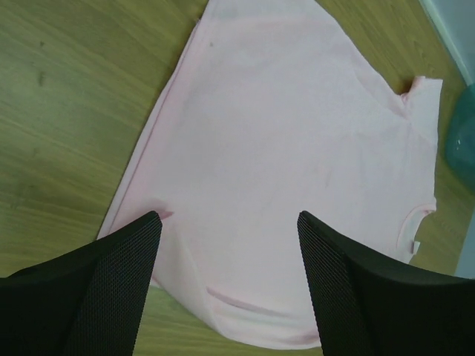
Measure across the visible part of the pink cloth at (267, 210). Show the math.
Real size ≈ 42.6 cm
Endpoints: (210, 324), (353, 44)
Size in pixels = sqrt((353 - 210)^2 + (324 - 44)^2) = 314 px
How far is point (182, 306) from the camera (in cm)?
31.8
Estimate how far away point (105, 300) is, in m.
0.09
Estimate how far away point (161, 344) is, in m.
0.31
